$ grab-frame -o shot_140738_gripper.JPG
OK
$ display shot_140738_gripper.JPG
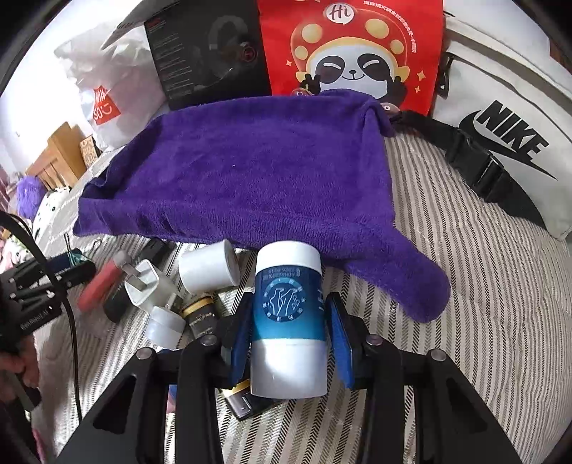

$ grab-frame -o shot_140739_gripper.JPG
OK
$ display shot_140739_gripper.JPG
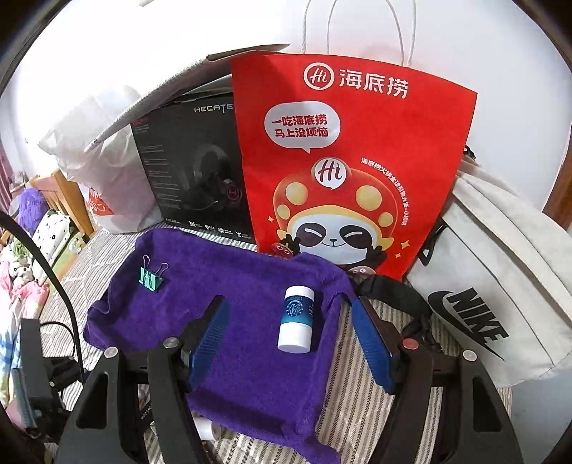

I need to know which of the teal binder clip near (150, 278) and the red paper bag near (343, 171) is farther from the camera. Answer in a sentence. Of the teal binder clip near (150, 278) and the red paper bag near (343, 171), the one farther from the camera is the teal binder clip.
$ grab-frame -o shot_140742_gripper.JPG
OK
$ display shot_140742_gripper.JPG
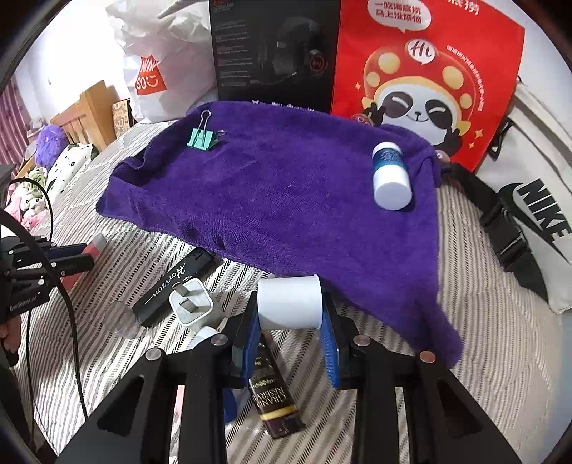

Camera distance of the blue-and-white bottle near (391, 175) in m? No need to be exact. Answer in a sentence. The blue-and-white bottle near (391, 175) lies at roughly 0.18 m from the camera.
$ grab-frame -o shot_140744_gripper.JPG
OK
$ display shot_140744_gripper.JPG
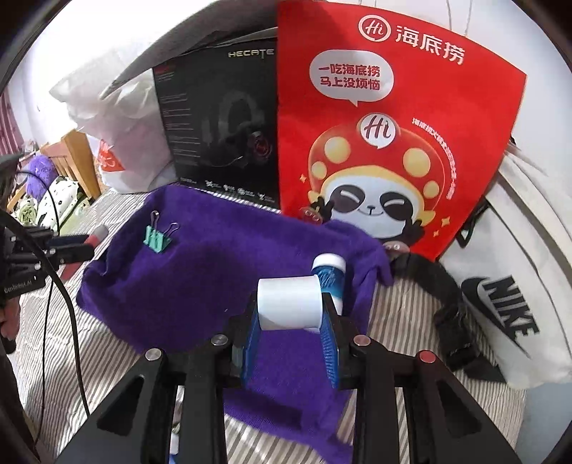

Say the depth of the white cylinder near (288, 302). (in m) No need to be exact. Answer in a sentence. Relative to the camera, the white cylinder near (288, 302) sits at a depth of 0.10 m.
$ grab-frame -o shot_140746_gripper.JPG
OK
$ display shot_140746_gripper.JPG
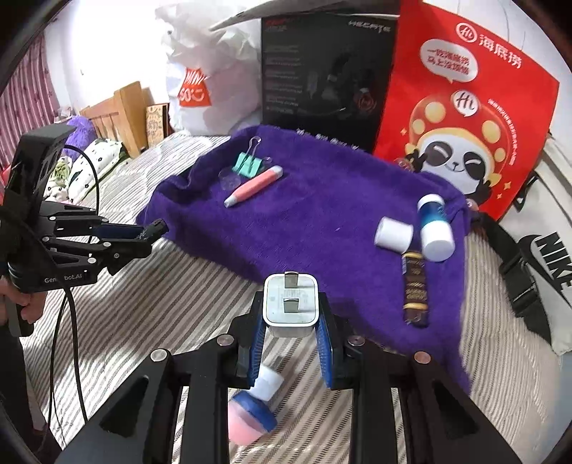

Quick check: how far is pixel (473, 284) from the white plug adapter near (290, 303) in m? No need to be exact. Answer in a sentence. Measured in 3D, the distance from pixel (473, 284) to the white plug adapter near (290, 303) is 0.23 m.
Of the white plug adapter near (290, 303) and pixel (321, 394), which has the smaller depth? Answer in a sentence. Comparing the white plug adapter near (290, 303) with pixel (321, 394), the nearer to the camera is the white plug adapter near (290, 303).
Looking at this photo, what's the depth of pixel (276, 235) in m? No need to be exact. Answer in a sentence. From where the picture was taken, pixel (276, 235) is about 0.22 m away.
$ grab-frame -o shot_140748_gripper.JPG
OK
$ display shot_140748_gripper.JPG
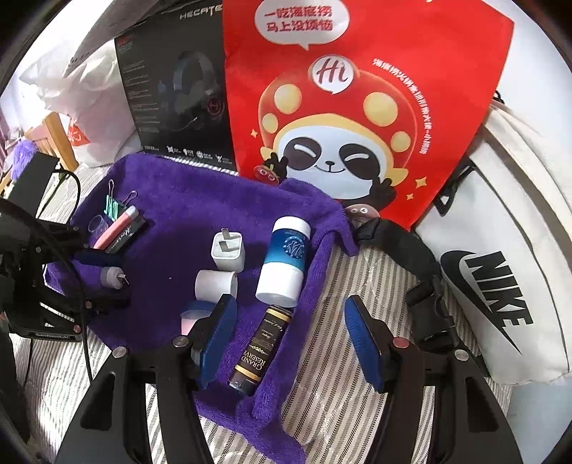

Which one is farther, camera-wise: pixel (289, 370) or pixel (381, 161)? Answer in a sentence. Depth comparison of pixel (289, 370) and pixel (381, 161): the farther is pixel (381, 161).
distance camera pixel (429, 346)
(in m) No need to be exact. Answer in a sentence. Seen from the camera, pixel (429, 346) lies at a depth of 0.16 m.
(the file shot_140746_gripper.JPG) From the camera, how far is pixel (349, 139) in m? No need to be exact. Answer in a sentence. The distance from the camera to pixel (349, 139) comes out to 0.31 m.
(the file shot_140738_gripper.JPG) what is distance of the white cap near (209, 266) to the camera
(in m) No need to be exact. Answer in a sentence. Looking through the camera, the white cap near (209, 266) is about 0.12 m away.
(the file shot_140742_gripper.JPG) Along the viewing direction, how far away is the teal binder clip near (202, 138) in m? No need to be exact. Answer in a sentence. Relative to the camera, the teal binder clip near (202, 138) sits at a depth of 0.25 m.
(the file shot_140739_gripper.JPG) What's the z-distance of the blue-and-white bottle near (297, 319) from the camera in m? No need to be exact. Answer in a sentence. Measured from the camera, the blue-and-white bottle near (297, 319) is 0.23 m away.
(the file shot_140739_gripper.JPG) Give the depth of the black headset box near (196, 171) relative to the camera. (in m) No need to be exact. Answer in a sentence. The black headset box near (196, 171) sits 0.28 m from the camera.
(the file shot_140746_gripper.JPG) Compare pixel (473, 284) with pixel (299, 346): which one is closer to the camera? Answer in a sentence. Comparing how far pixel (473, 284) and pixel (299, 346) are from the camera, the nearer is pixel (299, 346).
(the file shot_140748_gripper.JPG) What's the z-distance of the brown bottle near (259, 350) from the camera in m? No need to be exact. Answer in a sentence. From where the picture was taken, the brown bottle near (259, 350) is about 0.16 m away.
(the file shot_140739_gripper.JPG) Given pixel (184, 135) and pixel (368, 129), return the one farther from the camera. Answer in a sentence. Given pixel (184, 135) and pixel (368, 129), the farther one from the lens is pixel (184, 135).
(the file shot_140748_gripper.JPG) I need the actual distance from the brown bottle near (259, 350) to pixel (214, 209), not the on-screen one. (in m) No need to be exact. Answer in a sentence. The direct distance between the brown bottle near (259, 350) and pixel (214, 209) works out to 0.16 m.
